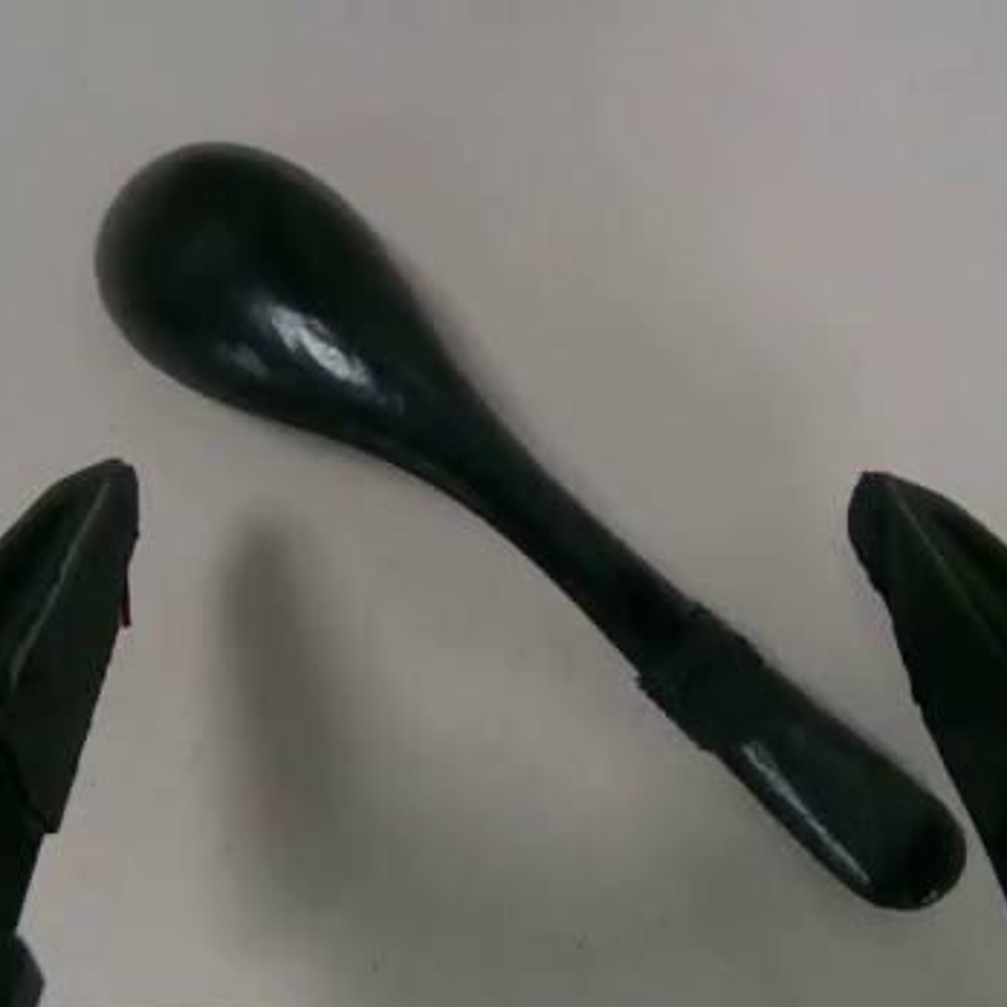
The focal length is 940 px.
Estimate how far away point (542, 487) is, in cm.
14.1
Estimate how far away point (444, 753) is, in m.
0.145
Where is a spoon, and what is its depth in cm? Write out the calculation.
Pixel: (467, 478)
Edges: (125, 189), (944, 805)
Size in the image = √((944 − 125)² + (805 − 189)²) = 1025 px
Real size ≈ 15.7 cm
Distance from the camera = focal length × real size / size in the image = 940 × 15.7 / 1025 = 14.4 cm
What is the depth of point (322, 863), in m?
0.142
